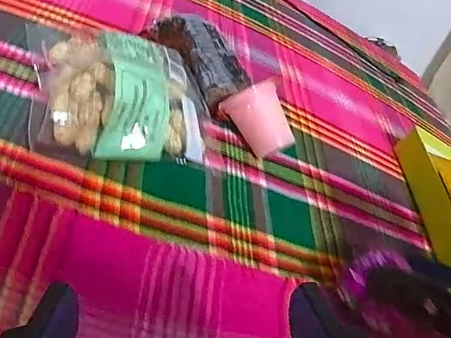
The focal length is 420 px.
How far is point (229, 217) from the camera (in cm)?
22.2
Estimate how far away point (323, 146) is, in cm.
31.4
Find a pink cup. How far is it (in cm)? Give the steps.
Location: (256, 110)
Endpoints: (243, 89), (272, 152)
Apparent span = sqrt((272 - 243)^2 + (152 - 89)^2) = 69 px
Real span ≈ 4.2 cm
Distance = focal length * real span / apparent span = 420 * 4.2 / 69 = 25.6 cm
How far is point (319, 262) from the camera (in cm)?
23.0
